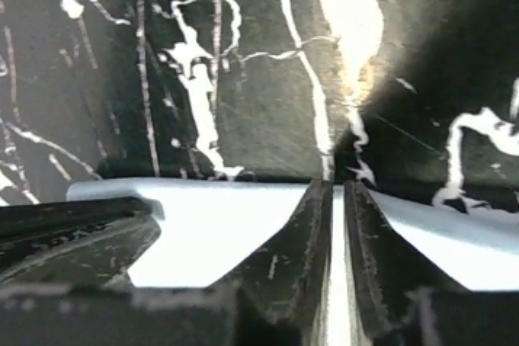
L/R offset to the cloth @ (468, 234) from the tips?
Right by 3.4 cm.
